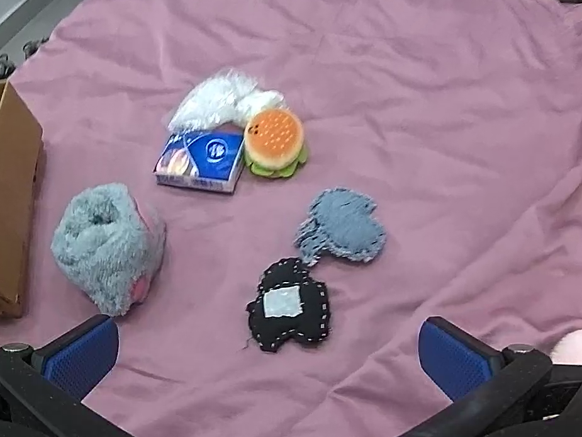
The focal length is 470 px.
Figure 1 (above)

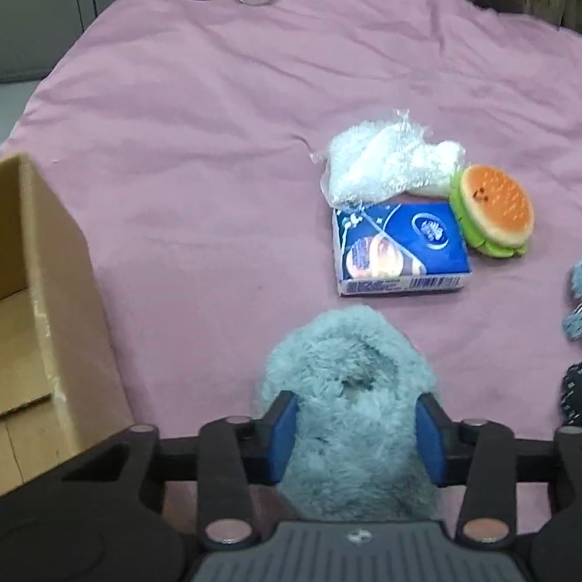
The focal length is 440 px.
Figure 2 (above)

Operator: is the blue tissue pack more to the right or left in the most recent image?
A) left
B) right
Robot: B
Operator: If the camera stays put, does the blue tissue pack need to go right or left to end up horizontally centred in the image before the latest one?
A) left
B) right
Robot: B
